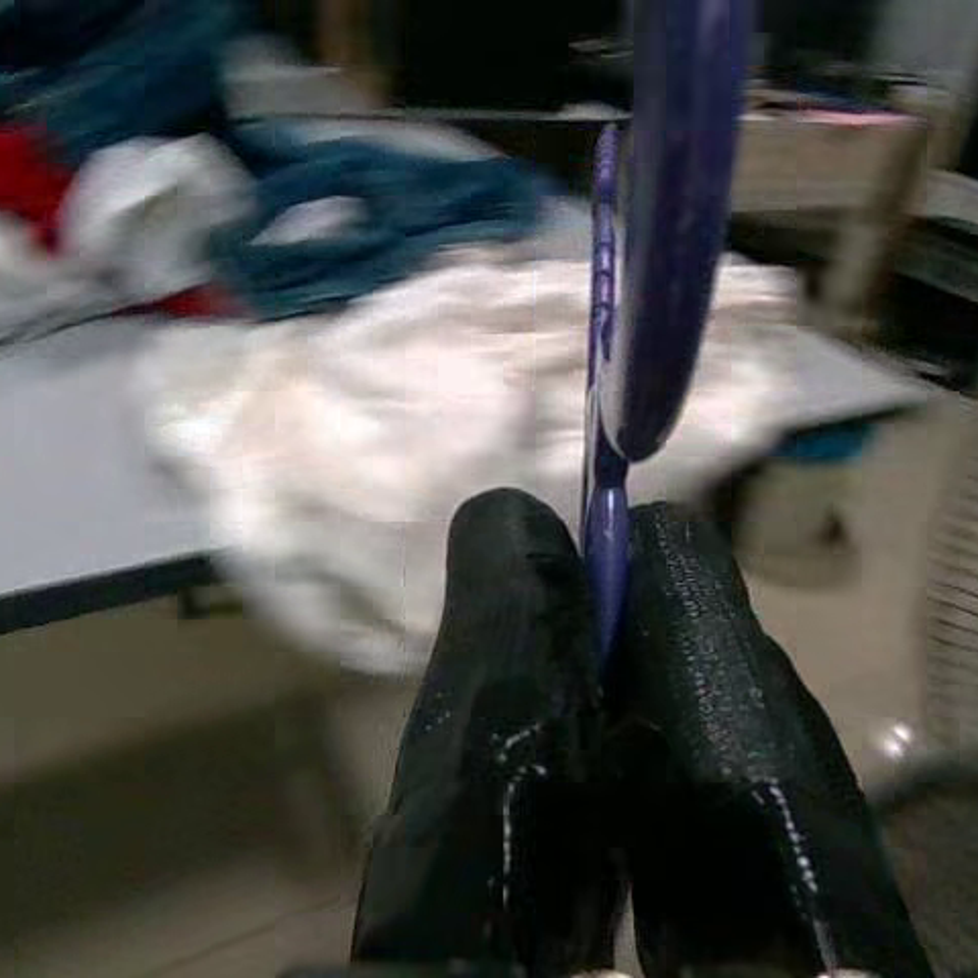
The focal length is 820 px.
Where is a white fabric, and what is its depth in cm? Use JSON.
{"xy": [149, 198], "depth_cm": 40.1}
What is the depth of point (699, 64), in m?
0.051
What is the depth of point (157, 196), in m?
0.405
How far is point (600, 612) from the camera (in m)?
0.074
